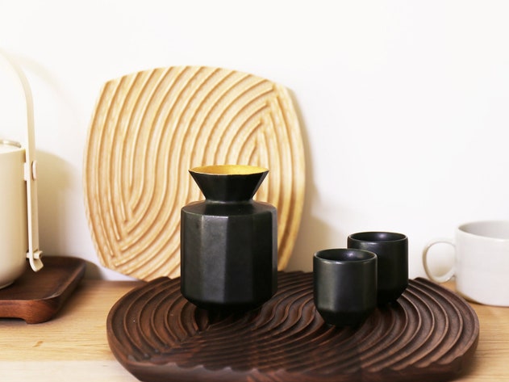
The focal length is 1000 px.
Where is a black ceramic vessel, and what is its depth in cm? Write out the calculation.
Location: (228, 241)
Opposite edges: (228, 165), (228, 309)
Span in pixels = 309 - 165 = 144 px
True span ≈ 12.6 cm
Distance = focal length * true span / span in pixels = 1000 * 12.6 / 144 = 87.5 cm
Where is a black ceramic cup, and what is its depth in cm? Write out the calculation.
Location: (344, 285)
Opposite edges: (344, 248), (345, 325)
Span in pixels = sqrt((345 - 344)^2 + (325 - 248)^2) = 77 px
True span ≈ 6.6 cm
Distance = focal length * true span / span in pixels = 1000 * 6.6 / 77 = 85.7 cm
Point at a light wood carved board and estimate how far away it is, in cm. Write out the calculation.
Location: (176, 144)
Opposite edges: (87, 210), (290, 102)
Span in pixels = sqrt((290 - 87)^2 + (210 - 102)^2) = 230 px
True span ≈ 23.7 cm
Distance = focal length * true span / span in pixels = 1000 * 23.7 / 230 = 103.0 cm
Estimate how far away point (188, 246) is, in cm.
87.9
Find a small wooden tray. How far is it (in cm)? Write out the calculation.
Location: (294, 340)
Opposite edges: (110, 340), (474, 343)
Span in pixels = sqrt((474 - 110)^2 + (343 - 340)^2) = 364 px
True span ≈ 30.2 cm
Distance = focal length * true span / span in pixels = 1000 * 30.2 / 364 = 83.0 cm
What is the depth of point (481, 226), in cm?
103.2
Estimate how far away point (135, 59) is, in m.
1.02
